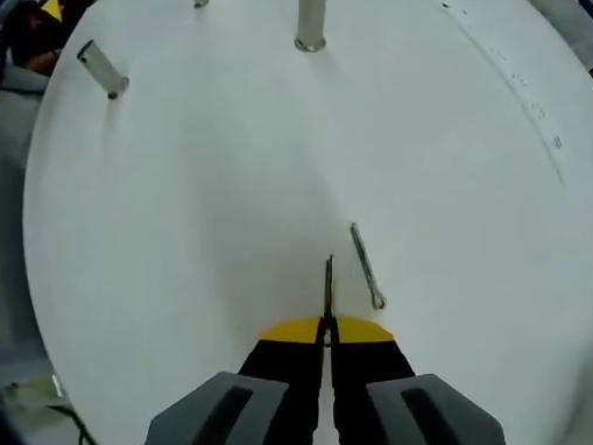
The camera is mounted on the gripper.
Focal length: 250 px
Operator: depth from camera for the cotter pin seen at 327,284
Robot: 13.2cm
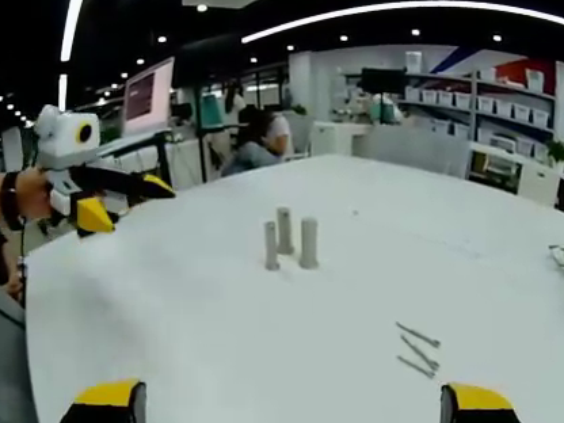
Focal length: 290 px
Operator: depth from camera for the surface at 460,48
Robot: 405.6cm
